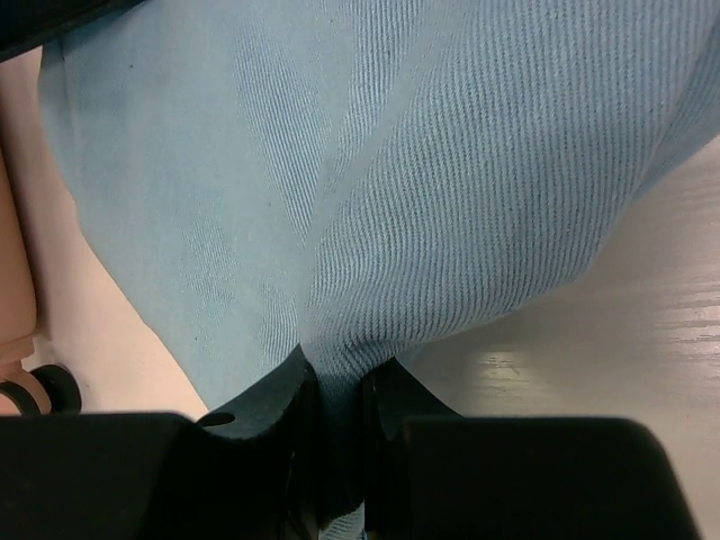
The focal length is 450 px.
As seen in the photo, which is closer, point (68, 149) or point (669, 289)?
point (669, 289)

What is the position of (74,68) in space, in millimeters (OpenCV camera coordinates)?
(-143, -102, 218)

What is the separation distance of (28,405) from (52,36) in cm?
27.3

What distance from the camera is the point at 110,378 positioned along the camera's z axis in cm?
33.5

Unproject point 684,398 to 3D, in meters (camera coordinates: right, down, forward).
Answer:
(0.095, 0.037, 0.129)

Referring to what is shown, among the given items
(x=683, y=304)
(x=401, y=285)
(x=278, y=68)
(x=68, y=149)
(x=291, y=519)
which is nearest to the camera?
(x=291, y=519)

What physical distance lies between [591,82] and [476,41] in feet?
0.077

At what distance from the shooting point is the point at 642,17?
81mm

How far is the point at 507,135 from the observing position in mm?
86

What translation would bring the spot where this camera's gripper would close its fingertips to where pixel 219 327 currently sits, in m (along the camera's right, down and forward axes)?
(-0.055, 0.004, 0.040)

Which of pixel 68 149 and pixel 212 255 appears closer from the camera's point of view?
pixel 212 255

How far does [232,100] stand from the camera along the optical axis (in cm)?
16.8

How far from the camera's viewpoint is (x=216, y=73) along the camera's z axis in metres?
0.171

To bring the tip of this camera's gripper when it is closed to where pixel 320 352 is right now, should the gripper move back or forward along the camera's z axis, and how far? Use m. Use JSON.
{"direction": "back", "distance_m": 0.052}

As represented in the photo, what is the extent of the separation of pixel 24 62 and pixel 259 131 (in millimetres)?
267

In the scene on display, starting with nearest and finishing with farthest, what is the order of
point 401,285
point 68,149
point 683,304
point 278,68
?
point 401,285 → point 683,304 → point 278,68 → point 68,149

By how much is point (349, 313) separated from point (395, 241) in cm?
1.8

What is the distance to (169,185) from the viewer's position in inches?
7.60

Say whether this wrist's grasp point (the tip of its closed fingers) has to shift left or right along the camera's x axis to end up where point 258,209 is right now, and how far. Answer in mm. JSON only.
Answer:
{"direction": "left", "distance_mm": 34}

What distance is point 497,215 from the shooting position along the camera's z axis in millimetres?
89

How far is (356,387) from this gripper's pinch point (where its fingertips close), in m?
0.051

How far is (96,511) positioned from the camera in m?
0.029

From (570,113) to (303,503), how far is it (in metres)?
0.090

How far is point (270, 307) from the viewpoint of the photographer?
0.171 metres

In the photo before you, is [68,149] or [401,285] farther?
[68,149]

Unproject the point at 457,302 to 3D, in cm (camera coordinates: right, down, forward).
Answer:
(2.0, 0.6, 9.4)

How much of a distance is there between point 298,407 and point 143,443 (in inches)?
1.93
